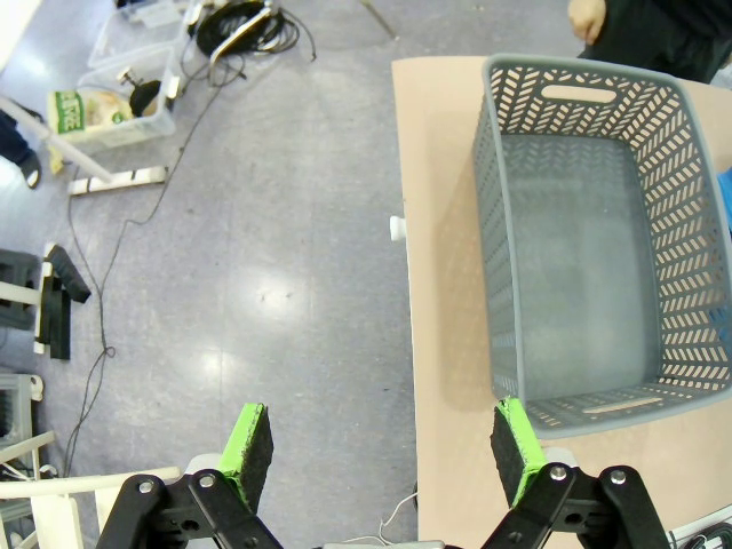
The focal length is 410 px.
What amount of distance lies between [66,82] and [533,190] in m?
2.41

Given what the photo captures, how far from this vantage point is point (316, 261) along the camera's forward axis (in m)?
1.30

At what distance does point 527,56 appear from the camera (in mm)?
303

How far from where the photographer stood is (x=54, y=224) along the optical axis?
56.66 inches

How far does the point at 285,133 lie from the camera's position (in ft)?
4.58

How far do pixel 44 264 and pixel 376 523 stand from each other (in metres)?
1.62

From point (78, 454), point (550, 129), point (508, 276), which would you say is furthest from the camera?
point (78, 454)

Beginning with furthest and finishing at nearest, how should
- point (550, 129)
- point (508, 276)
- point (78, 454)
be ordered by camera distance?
point (78, 454) > point (550, 129) > point (508, 276)

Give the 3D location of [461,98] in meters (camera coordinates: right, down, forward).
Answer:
(0.106, -0.197, 0.433)

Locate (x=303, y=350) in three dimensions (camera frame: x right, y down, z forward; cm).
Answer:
(-19.6, 23.5, 125.6)

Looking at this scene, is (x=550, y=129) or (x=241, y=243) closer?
(x=550, y=129)

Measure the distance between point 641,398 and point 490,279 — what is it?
17.9 centimetres

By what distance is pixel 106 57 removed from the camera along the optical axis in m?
1.51

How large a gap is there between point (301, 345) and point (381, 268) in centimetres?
34.5

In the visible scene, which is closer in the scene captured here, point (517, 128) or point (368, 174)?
point (517, 128)

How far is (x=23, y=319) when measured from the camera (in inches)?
51.62

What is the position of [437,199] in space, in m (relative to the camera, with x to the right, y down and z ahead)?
(0.071, -0.075, 0.414)

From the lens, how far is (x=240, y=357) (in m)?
1.27

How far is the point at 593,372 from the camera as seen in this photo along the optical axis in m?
0.37

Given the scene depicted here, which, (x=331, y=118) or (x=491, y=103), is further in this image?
(x=331, y=118)

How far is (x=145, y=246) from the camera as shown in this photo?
4.495 feet

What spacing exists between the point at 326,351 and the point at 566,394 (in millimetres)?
945

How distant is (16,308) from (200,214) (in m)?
0.96
